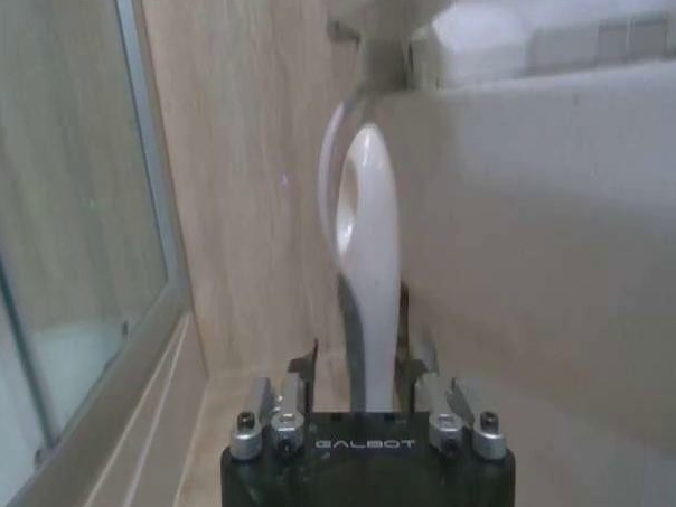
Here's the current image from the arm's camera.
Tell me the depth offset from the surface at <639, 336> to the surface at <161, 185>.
437 mm

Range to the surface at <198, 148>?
649 mm

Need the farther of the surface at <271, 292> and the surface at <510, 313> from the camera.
the surface at <271, 292>

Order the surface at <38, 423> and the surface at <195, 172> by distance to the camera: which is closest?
the surface at <38, 423>

